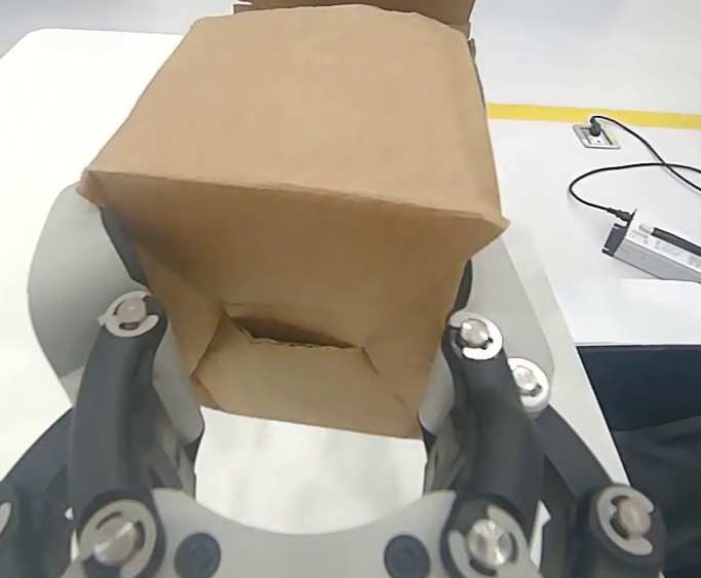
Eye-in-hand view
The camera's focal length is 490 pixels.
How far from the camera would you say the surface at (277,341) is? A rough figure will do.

12 cm.

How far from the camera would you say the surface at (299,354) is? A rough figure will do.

12 cm.

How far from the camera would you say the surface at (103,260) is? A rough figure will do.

9 cm.

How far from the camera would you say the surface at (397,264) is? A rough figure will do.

9 cm.

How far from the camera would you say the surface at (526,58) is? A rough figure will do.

195 cm.

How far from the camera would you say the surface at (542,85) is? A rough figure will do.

181 cm.

